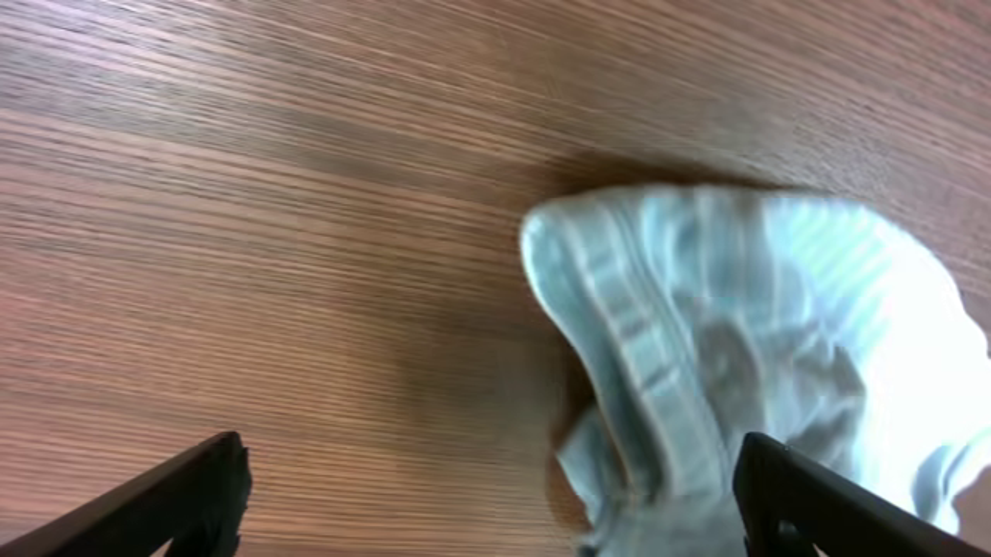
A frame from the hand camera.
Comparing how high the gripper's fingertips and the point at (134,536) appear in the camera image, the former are higher.
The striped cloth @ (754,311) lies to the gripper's right.
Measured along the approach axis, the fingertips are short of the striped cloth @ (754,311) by 3.3in.
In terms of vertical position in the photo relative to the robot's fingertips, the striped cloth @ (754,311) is further up.
